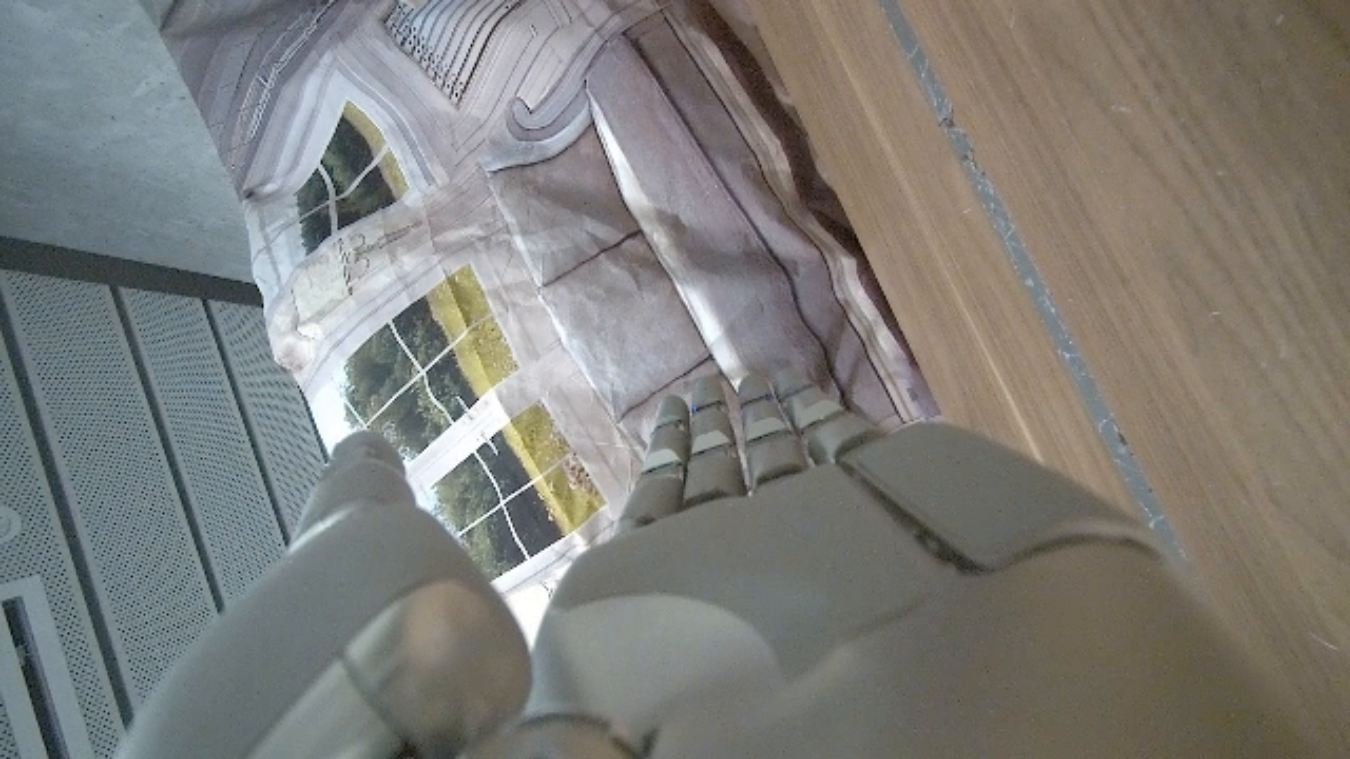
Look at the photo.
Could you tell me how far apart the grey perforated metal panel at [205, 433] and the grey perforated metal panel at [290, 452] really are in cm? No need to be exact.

Approximately 19 centimeters.

